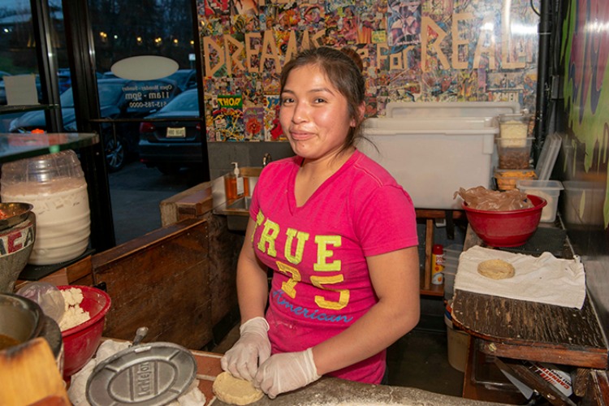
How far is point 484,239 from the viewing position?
90.0 inches

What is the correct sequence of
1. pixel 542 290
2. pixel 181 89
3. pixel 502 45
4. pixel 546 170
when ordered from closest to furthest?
pixel 542 290 → pixel 546 170 → pixel 502 45 → pixel 181 89

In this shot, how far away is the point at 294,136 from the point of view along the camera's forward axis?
148 cm

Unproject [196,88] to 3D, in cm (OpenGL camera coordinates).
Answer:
(-94, 100, -442)

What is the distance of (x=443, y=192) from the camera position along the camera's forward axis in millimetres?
2984

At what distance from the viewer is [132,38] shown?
4590mm

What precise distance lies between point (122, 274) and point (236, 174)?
4.25 feet

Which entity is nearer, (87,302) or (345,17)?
(87,302)

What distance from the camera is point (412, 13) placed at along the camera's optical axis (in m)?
3.54

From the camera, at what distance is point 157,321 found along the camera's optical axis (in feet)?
9.57

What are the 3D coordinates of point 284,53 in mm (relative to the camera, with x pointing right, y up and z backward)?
(-153, 1150, -3891)

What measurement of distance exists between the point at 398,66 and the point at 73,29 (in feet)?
9.72

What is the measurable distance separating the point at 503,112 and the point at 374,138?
1.10 m

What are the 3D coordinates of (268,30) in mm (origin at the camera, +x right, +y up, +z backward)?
(-278, 1328, -3902)

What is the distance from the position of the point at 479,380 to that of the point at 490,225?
2.13 ft

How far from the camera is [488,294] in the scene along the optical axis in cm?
176

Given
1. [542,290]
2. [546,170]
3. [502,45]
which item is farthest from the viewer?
[502,45]

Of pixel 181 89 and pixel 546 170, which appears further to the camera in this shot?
pixel 181 89

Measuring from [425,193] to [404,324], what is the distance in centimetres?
174

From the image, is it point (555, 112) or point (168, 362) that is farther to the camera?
point (555, 112)

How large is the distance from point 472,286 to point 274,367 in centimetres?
86

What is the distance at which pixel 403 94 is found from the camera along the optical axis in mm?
3672

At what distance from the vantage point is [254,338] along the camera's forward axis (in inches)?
61.4
